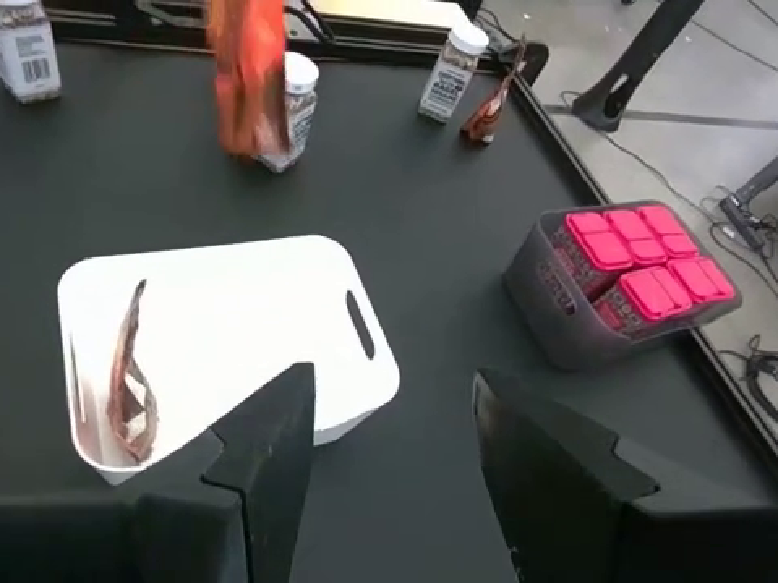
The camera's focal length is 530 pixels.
Give the along-axis distance from the fingertip plane to the white tray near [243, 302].
A) 27.2 cm
B) 54.3 cm
Answer:
A)
How far does the white tray sit to either side of the jaws?
A) right by 9.1 cm
B) left by 9.1 cm
Answer:
B)
